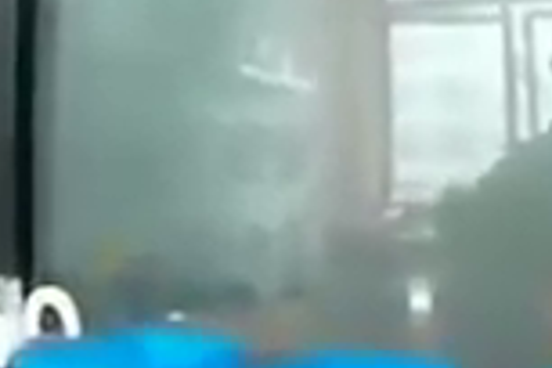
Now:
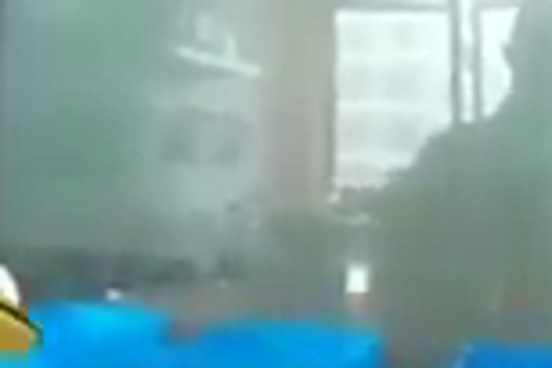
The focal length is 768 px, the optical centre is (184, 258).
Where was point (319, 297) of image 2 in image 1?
[383, 319]
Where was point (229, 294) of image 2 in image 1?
[291, 317]
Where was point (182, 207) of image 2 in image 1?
[241, 227]
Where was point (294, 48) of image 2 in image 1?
[349, 63]
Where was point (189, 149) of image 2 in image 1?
[247, 168]
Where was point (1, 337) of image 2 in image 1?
moved
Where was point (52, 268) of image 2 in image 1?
[112, 292]
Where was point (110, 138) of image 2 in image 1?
[167, 159]
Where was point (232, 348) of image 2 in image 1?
out of view
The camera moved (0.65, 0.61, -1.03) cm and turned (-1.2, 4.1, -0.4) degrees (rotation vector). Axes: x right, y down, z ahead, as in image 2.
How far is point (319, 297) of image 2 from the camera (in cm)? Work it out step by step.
Match in image 1: (383, 319)
Lens distortion: small
Corrected for the turn = (383, 319) rotated by (1.2, -4.1, 0.4) degrees = (325, 303)
Shift in x = 325 - 319 = 6 px, too small to triangulate
Depth: about 81.2 cm
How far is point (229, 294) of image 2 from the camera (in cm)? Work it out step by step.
Match in image 1: (291, 317)
Lens distortion: small
Corrected for the turn = (291, 317) rotated by (1.2, -4.1, 0.4) degrees = (235, 301)
Shift in y = 301 - 294 = 7 px, too small to triangulate
Depth: about 87.4 cm
